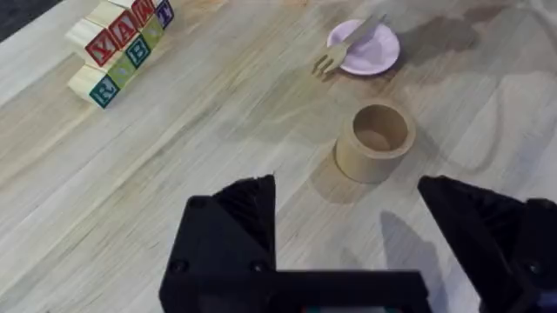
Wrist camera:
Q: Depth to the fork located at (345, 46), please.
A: ~34.4 cm
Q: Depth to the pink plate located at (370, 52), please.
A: ~35.5 cm
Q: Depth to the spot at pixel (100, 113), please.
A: ~34.6 cm
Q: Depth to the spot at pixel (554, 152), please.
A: ~30.4 cm
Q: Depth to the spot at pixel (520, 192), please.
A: ~29.0 cm
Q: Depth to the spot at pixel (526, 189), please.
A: ~29.0 cm
